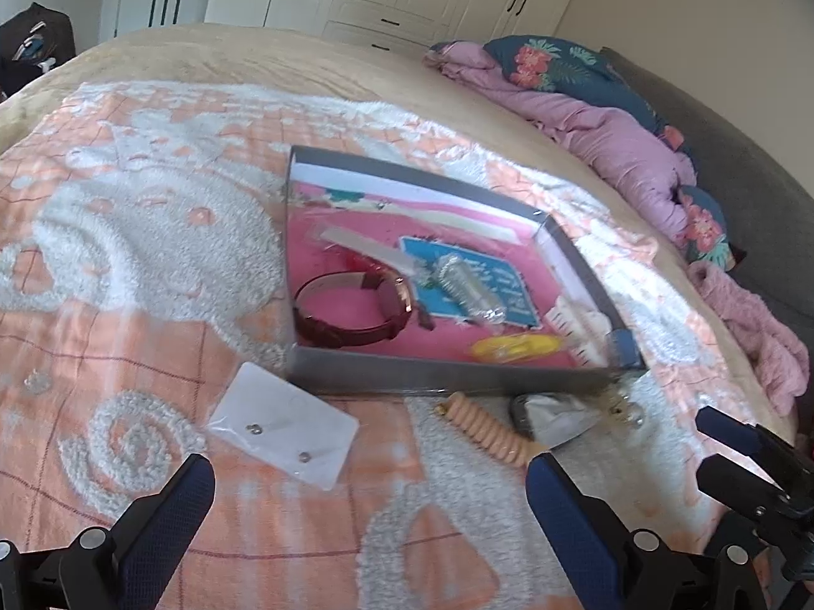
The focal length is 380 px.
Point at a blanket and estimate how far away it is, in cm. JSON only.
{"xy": [58, 344], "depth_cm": 16.6}
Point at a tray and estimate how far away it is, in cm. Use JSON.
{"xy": [430, 377], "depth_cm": 20.6}
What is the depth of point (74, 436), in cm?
13.8
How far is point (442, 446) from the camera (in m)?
0.206
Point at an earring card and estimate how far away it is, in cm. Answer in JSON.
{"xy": [285, 434], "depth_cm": 16.8}
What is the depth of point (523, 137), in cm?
88.1
